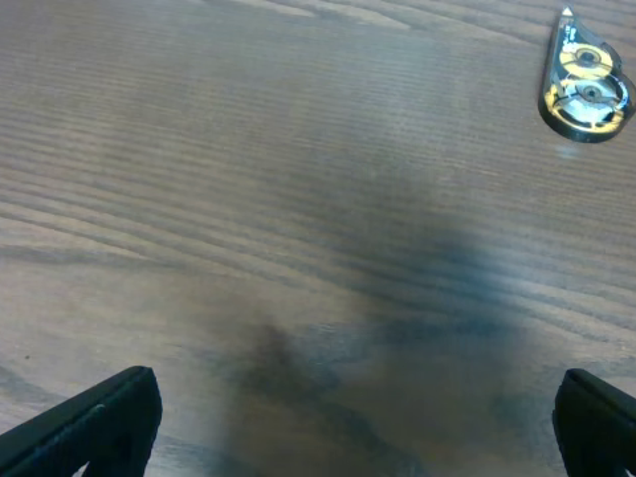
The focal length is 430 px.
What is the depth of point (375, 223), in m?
0.20
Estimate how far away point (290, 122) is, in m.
0.23
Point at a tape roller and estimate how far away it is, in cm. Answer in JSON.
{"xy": [587, 94], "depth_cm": 22.5}
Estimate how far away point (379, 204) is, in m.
0.21
